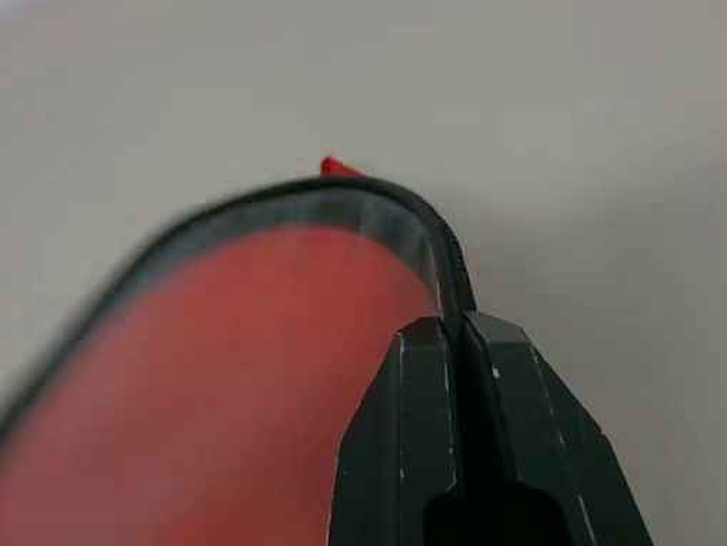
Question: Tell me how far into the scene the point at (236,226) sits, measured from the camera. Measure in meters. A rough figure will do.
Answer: 0.17 meters

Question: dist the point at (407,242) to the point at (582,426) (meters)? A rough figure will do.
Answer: 0.07 meters

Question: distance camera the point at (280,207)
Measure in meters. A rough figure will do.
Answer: 0.17 meters

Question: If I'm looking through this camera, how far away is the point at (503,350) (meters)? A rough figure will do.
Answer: 0.08 meters

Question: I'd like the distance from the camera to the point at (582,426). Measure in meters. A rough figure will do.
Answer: 0.07 meters

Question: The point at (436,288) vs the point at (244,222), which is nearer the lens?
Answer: the point at (436,288)

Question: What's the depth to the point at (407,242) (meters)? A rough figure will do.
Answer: 0.13 meters

